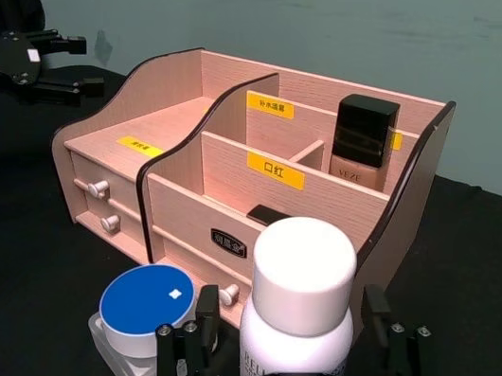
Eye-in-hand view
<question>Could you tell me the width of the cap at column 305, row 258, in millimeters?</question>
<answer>32 mm</answer>
